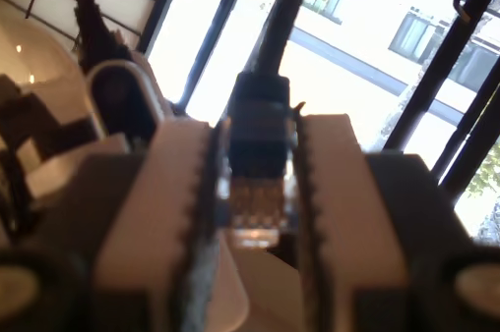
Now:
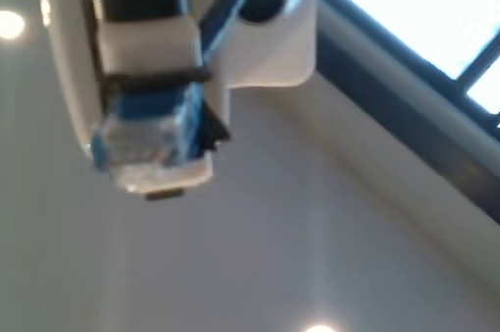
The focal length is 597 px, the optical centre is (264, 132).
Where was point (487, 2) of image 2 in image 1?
[366, 131]
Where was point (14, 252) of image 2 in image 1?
out of view
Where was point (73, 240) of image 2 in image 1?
out of view
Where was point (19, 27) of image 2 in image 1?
out of view
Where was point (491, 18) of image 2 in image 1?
[372, 144]
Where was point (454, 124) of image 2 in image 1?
hidden
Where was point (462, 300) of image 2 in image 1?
out of view
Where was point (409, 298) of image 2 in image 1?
out of view
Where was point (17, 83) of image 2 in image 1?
out of view
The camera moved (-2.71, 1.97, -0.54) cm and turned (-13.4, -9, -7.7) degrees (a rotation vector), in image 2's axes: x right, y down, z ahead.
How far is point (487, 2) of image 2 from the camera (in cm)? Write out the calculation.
Same point in image 1: (366, 131)
Lens distortion: small
With the camera's turn undone = (366, 131) rotated by (13.4, 9, 7.7) degrees = (479, 7)
Parallax in x = 479 - 487 = -8 px, too small to triangulate
Depth ≈ 279.8 cm
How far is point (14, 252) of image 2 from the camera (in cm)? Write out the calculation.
Same point in image 1: out of view, so can't triangulate
Depth ≈ 209.6 cm
